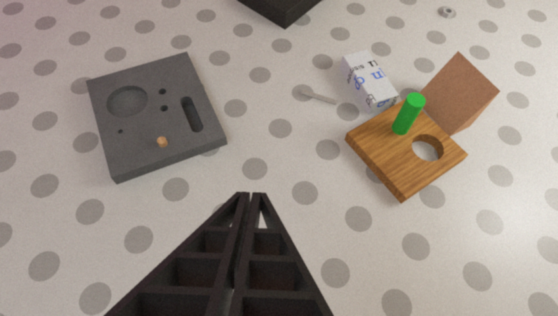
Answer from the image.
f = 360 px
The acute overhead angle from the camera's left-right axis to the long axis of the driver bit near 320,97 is 21°.
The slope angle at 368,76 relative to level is 0°.
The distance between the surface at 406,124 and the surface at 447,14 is 8.6in.
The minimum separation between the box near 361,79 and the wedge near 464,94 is 1.1in.
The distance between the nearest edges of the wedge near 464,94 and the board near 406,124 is 0.4in.
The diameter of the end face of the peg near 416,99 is 0.7in.
